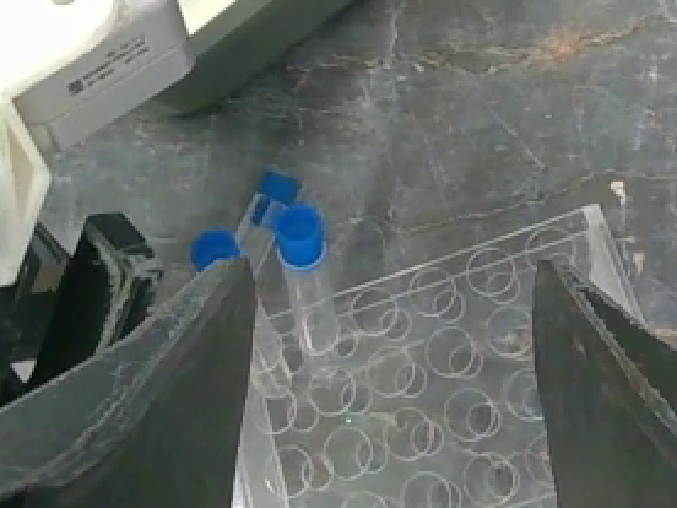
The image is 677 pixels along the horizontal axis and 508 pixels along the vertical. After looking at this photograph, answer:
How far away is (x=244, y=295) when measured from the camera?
142 millimetres

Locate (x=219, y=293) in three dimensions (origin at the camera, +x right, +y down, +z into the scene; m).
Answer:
(-0.015, 0.005, 0.127)

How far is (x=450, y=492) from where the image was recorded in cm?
31.0

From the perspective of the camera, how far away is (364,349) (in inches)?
12.93

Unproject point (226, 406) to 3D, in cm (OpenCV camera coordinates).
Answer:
(-1.4, 2.0, 12.9)

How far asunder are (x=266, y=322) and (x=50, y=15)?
0.165 metres

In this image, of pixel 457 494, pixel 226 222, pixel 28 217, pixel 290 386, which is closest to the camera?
pixel 28 217

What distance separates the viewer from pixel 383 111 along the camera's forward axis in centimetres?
34.7

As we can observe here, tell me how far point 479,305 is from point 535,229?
3.2 centimetres

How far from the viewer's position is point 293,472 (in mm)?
327

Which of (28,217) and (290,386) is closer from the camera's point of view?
(28,217)

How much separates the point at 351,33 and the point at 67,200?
0.417 ft

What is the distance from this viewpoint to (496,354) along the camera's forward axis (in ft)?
1.031

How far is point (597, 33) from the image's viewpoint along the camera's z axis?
32.9cm

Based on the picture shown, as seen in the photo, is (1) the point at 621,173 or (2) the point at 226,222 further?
(2) the point at 226,222

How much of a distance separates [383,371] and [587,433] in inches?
8.55

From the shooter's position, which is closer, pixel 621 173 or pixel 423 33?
pixel 621 173

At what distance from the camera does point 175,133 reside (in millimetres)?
370

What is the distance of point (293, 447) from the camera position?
1.078ft

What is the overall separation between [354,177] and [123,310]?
5.41 inches

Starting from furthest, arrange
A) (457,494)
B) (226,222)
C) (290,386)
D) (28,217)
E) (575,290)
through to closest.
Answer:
(226,222) → (290,386) → (457,494) → (28,217) → (575,290)

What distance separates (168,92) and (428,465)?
0.148 m

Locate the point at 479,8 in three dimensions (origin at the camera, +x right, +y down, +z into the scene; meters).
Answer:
(0.052, -0.090, 0.345)
